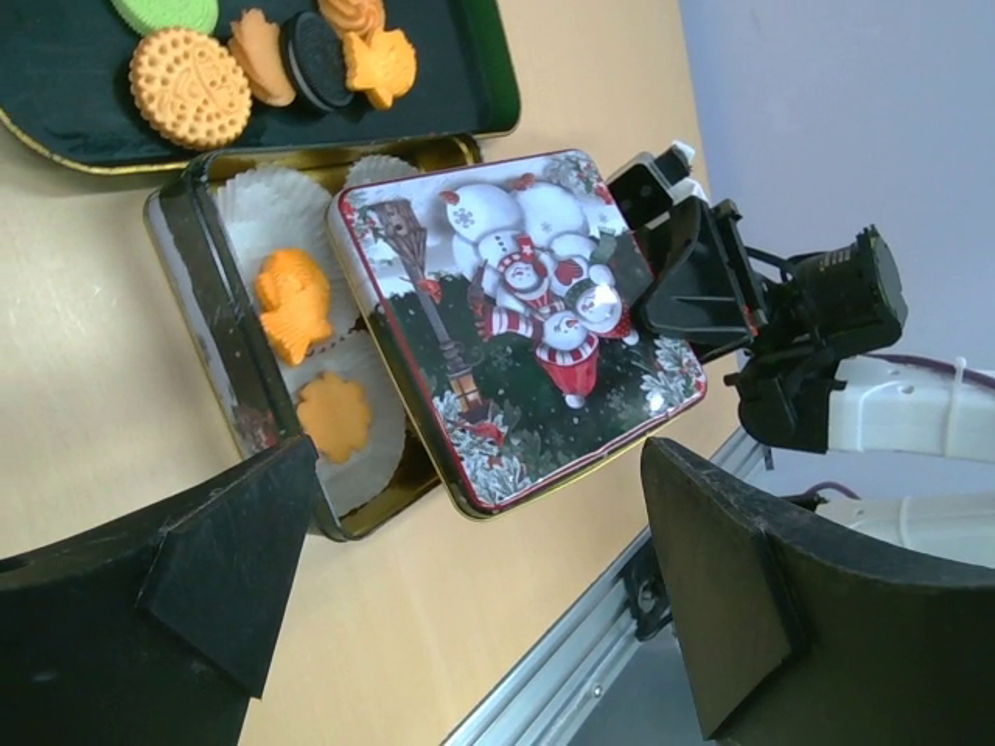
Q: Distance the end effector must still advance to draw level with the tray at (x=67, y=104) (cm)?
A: 15.0 cm.
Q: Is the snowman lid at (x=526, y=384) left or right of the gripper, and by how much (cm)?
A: Right by 1.8 cm.
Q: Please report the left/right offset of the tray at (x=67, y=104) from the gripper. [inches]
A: Left by 6.4 in.
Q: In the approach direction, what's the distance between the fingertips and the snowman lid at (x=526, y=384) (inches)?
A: 4.0 in.
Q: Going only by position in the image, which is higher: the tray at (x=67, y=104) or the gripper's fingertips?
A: The tray at (x=67, y=104).
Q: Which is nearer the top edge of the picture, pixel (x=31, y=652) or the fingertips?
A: The fingertips.
